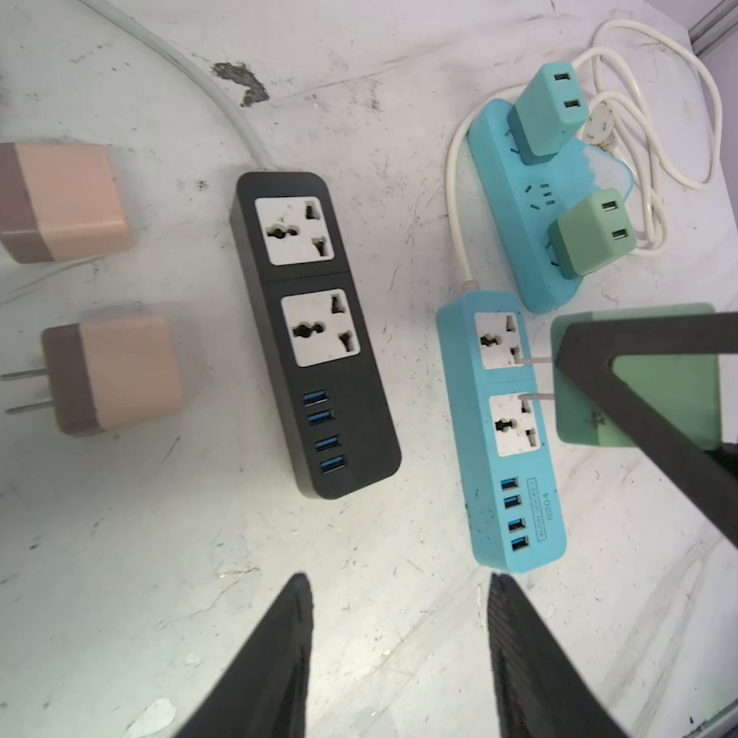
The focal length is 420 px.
In top-left-origin pixel coordinates, would checking whether the y of the green plug near (677, 382) exceeds the y of the teal plug near (550, 114) return true? Answer in JSON.
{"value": "yes"}

In normalised coordinates running from -1 at the right edge to +1 at the left edge, is the green plug near (677, 382)'s horizontal coordinate negative or positive? Answer in JSON.
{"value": "negative"}

